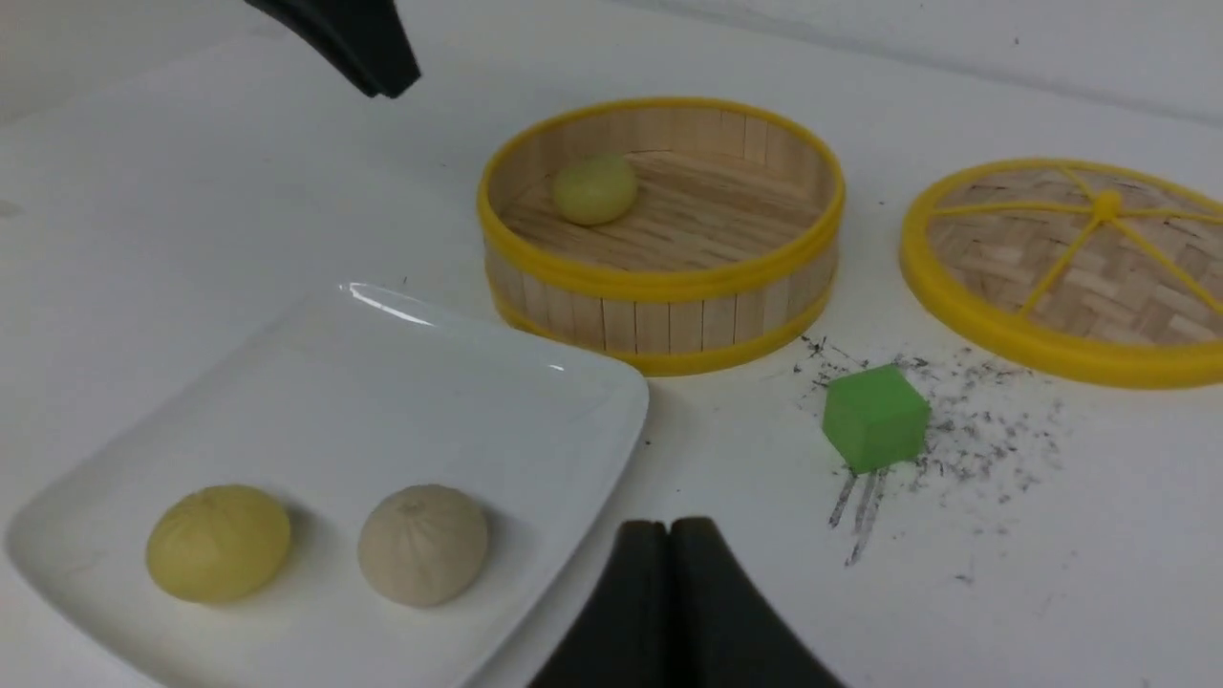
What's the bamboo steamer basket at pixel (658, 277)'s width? Probably around 19.8cm.
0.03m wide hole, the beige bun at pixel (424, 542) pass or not No
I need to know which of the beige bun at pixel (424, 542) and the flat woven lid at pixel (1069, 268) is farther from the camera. Probably the flat woven lid.
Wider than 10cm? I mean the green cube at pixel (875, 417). No
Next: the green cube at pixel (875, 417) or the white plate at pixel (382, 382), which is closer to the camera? The closer one is the green cube.
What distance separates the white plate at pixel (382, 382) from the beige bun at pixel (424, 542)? Roughly 15.5cm.
